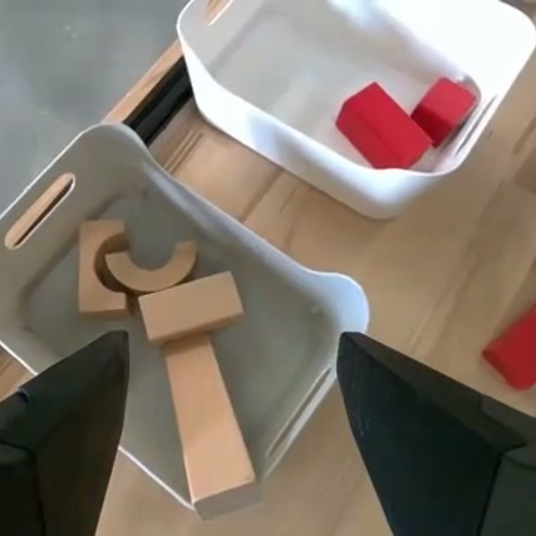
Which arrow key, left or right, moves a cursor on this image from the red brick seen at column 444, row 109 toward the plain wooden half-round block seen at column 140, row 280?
left
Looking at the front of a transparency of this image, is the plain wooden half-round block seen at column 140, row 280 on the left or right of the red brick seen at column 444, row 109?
left
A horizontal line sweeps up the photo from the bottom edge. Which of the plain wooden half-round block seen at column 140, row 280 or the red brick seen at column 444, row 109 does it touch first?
the plain wooden half-round block
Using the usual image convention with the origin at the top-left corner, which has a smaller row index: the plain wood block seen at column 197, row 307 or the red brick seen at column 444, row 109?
the red brick
